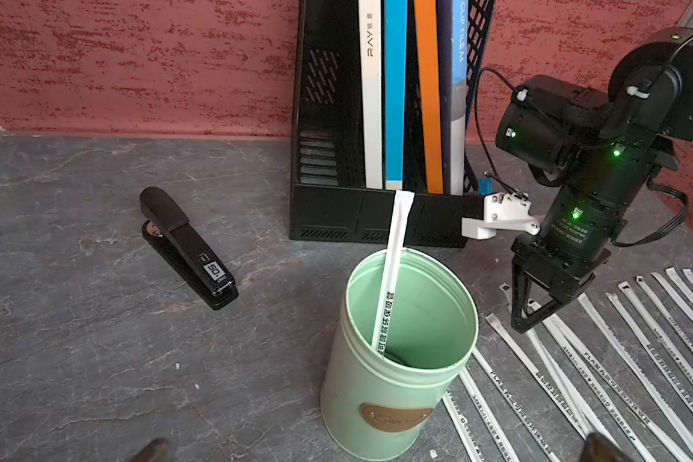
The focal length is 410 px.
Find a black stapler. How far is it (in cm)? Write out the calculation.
Location: (166, 230)
Edge pixels: (140, 196), (229, 302)
Size in pixels = √((229 − 140)² + (302 − 196)²) = 138 px
Physical size ≈ 14.8 cm
Depth = focal length × physical size ÷ size in pixels = 410 × 14.8 ÷ 138 = 44.0 cm
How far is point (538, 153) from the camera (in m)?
0.360
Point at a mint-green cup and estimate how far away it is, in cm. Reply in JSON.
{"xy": [382, 396], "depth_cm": 29.2}
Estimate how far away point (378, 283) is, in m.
0.339
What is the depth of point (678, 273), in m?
0.665
